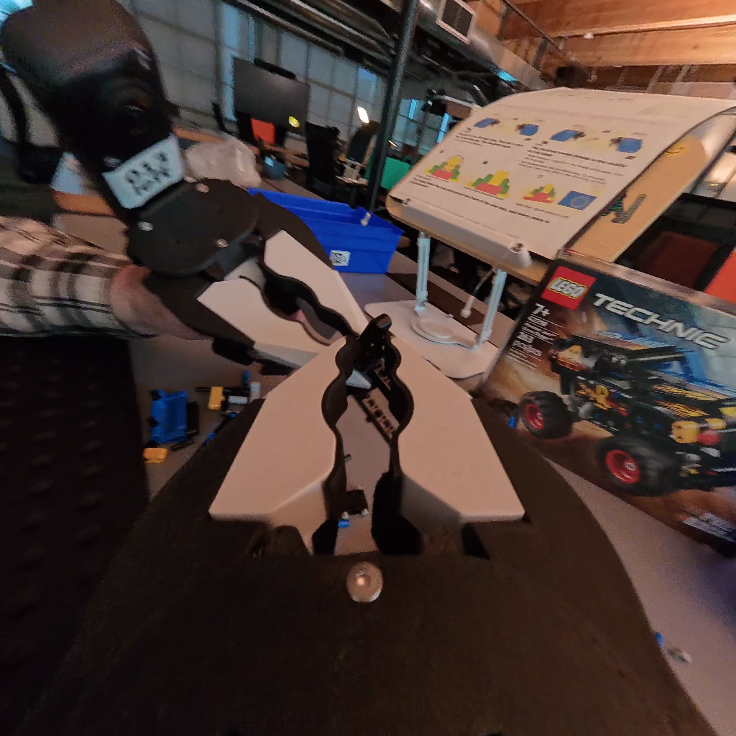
Report the depth value at the spot at (x=462, y=332). Give it in millimeters. Tell me briefly.
About 554 millimetres.

What's the z-distance of the spot at (x=11, y=702) from the camera in millimeters? Answer in a sentence.
The camera is 122 millimetres from the spot at (x=11, y=702).

Quick check: how far is the spot at (x=629, y=505) from the spot at (x=462, y=332) in millimeters? Answer in a sentence.
The distance is about 330 millimetres.

Estimate the distance between the camera and the spot at (x=692, y=515). Give it in millimeters. Answer in a sentence.
The depth is 284 millimetres.

